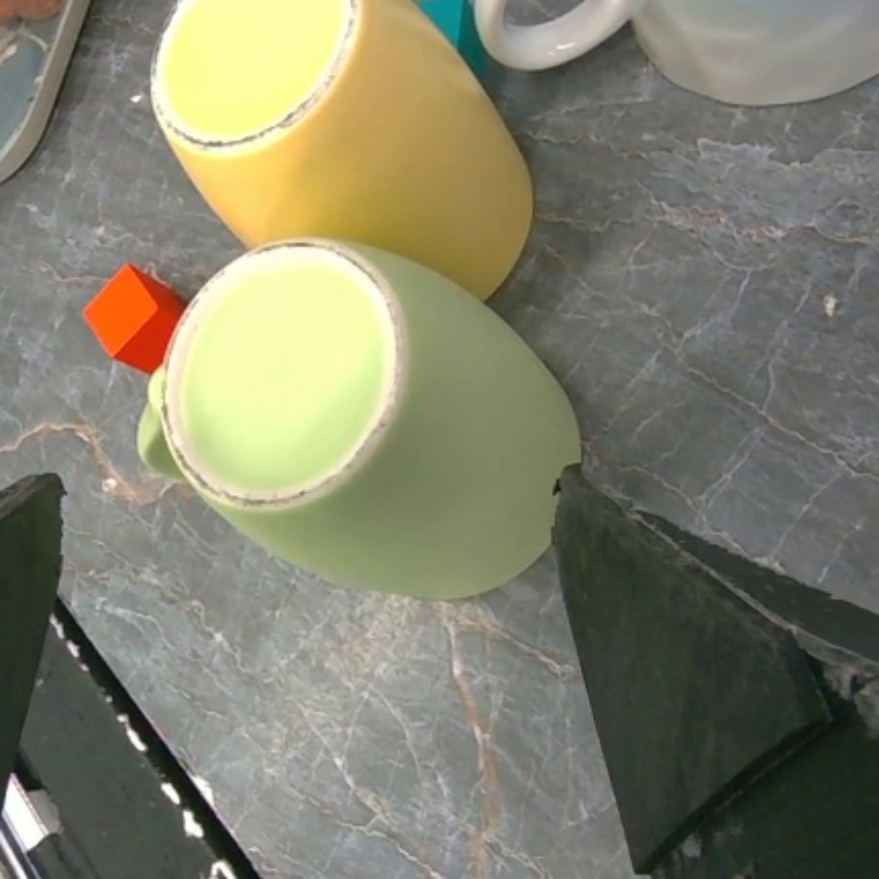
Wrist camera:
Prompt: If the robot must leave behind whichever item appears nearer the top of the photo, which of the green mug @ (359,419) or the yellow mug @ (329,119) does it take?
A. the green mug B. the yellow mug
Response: A. the green mug

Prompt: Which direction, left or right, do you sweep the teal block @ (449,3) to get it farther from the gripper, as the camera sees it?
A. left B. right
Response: B. right

